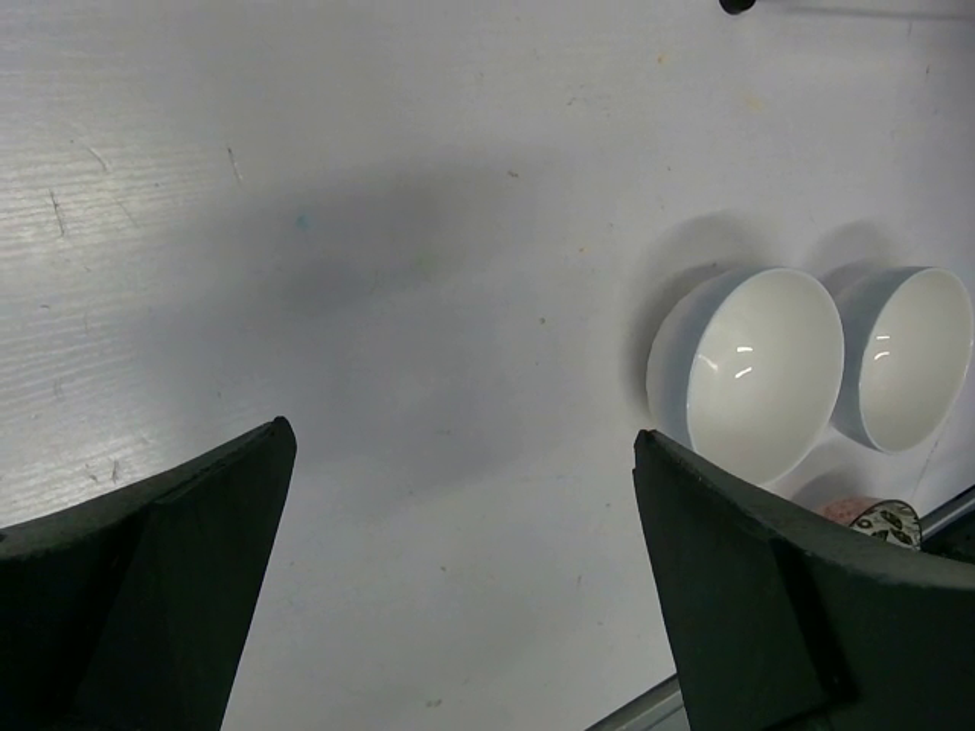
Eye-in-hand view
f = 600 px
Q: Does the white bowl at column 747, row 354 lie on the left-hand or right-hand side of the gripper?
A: right
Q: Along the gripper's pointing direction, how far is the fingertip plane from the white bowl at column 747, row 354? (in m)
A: 0.155
